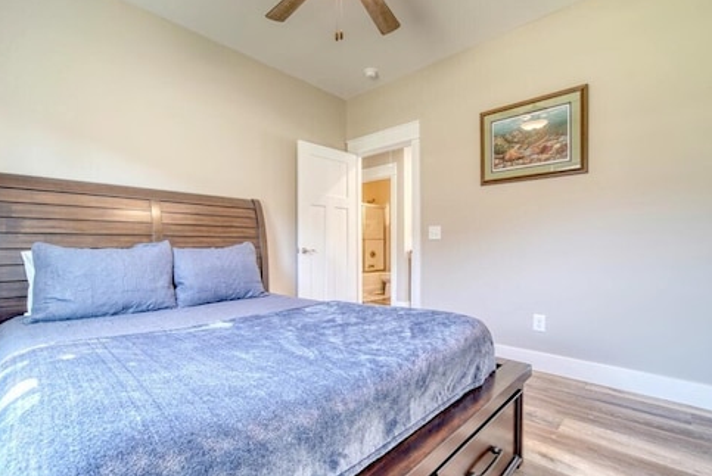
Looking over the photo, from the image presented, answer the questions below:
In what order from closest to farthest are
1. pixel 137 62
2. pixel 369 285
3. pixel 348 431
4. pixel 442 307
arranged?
pixel 348 431
pixel 137 62
pixel 442 307
pixel 369 285

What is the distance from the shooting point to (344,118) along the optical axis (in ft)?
13.9

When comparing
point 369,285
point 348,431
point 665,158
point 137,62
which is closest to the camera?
point 348,431

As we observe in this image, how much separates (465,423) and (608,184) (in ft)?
6.93

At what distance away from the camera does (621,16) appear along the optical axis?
2.39 metres

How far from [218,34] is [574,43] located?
273cm

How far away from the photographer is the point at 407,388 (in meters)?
1.04

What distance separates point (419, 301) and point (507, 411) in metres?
1.96

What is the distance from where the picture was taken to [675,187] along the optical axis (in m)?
2.16

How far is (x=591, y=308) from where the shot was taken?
2.45 meters

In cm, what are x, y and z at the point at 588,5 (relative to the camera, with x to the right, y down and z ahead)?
(164, -163, 251)

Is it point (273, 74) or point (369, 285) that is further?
point (369, 285)

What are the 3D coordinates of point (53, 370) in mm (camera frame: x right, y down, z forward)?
(-801, 355, 938)

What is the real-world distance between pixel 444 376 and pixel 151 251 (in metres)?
1.84

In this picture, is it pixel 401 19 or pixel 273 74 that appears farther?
pixel 273 74

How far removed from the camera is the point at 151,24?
2692 mm

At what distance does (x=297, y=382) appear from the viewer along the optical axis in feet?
2.91

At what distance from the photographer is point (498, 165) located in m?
2.93

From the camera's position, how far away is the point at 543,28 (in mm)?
2718

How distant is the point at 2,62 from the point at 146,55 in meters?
0.82

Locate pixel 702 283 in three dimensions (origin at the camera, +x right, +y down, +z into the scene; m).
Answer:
(2.07, 0.28, 2.06)

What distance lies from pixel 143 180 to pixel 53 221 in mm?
637

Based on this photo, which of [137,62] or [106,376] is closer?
[106,376]
